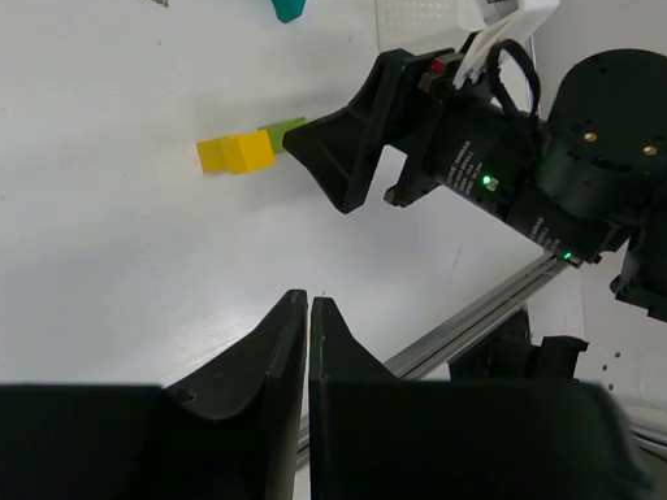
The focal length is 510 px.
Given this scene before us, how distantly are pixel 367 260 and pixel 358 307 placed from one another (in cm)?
5.0

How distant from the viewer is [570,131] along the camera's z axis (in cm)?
21.0

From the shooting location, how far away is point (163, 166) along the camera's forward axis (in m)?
0.39

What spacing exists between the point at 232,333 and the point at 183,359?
0.154 ft

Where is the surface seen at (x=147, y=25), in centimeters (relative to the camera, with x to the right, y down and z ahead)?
(-13.7, -16.6, 37.2)

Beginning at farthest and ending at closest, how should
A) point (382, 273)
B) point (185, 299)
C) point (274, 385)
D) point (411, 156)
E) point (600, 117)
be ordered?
point (382, 273) > point (185, 299) > point (411, 156) > point (600, 117) > point (274, 385)

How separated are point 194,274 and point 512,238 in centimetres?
50.3

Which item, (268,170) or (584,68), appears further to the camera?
(268,170)

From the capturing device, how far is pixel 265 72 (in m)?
0.44

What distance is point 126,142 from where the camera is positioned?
0.37 metres

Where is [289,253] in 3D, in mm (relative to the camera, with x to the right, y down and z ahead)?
(-41, 4, 471)

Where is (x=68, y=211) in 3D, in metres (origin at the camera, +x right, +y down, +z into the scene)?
(-0.180, -0.026, 0.342)

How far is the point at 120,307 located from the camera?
36.9 centimetres

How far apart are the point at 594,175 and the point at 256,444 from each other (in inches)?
7.72

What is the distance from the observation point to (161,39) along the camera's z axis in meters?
0.38

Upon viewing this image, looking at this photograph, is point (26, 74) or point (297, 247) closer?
point (26, 74)

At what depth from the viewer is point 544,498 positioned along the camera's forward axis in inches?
1.18

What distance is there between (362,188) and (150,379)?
22.0 centimetres

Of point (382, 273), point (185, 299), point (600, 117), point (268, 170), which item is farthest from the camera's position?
point (382, 273)

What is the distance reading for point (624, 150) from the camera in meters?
0.20

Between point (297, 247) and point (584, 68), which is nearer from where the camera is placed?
point (584, 68)

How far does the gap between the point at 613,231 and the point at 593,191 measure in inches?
2.02

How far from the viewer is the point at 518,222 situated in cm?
28.7
